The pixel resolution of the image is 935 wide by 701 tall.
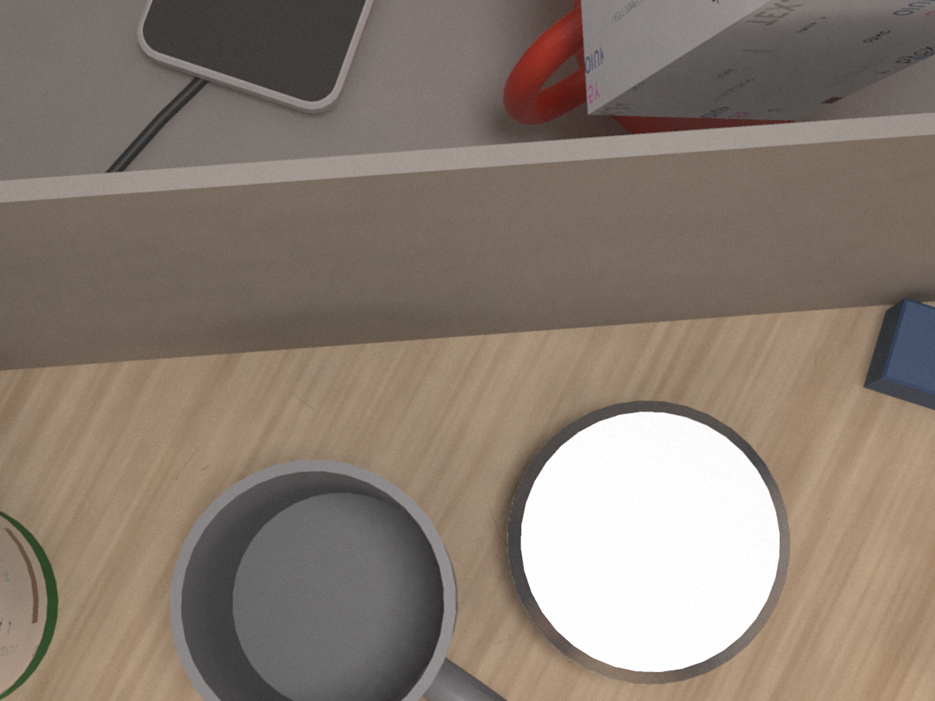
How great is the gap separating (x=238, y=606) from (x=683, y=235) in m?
0.204

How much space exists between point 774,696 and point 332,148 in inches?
8.89

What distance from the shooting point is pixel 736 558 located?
0.508 metres

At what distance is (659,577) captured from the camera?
1.663ft

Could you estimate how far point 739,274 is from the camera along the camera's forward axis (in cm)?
47.7

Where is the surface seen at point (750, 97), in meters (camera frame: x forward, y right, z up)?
(0.420, 0.070, 0.062)

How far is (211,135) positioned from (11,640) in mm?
175

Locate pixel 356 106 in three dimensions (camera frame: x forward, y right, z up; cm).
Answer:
(56.1, -3.6, 8.0)

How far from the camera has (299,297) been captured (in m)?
0.461

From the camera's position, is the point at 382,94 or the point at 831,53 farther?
the point at 382,94

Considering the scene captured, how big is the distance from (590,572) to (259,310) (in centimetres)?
12.6

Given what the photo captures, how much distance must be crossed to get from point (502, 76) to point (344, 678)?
20.1cm

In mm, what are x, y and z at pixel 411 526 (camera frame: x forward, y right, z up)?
(540, -18, -56)

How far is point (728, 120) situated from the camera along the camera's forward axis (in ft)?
1.697

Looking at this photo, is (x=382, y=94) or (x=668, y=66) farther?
(x=382, y=94)

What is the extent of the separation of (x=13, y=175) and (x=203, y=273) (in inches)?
6.57

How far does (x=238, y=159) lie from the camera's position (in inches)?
21.97

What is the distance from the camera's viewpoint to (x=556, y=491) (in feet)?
1.675

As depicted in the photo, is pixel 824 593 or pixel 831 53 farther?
pixel 824 593

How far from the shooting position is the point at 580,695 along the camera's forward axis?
537mm

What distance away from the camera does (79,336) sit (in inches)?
19.59
